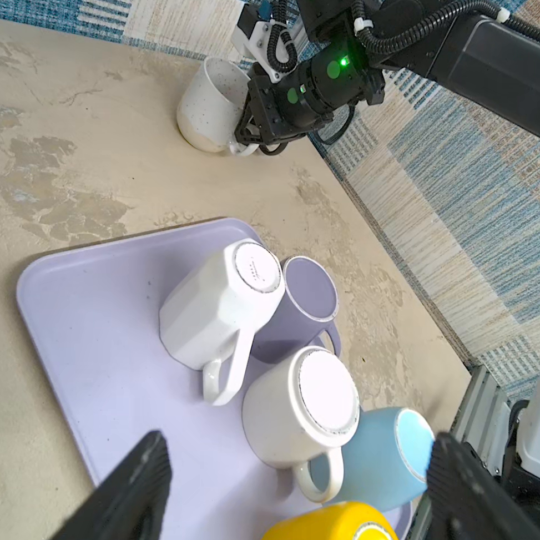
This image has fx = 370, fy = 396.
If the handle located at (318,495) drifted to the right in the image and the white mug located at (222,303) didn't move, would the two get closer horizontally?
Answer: no
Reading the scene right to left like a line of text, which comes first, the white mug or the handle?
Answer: the handle
